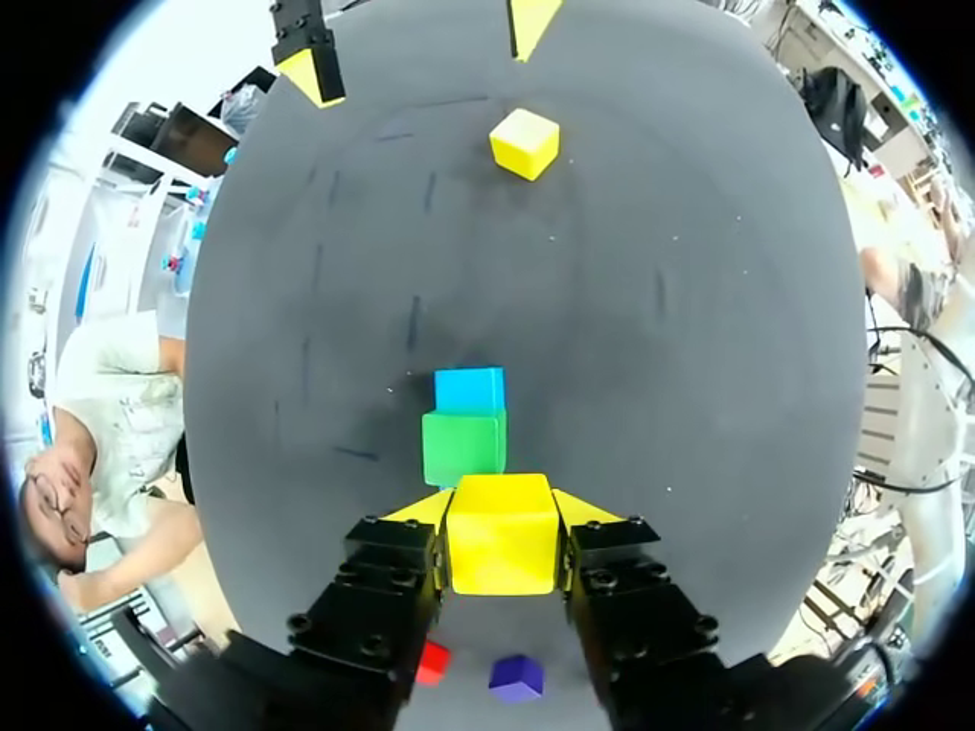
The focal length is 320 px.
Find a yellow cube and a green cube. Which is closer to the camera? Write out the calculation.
Yellow cube: at (503, 517), depth: about 8.1 cm
Green cube: at (462, 445), depth: about 12.2 cm
Compare the depths: 8.1 < 12.2
Answer: yellow cube
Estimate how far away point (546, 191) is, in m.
0.175
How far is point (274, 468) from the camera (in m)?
0.202
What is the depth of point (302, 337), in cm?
19.7
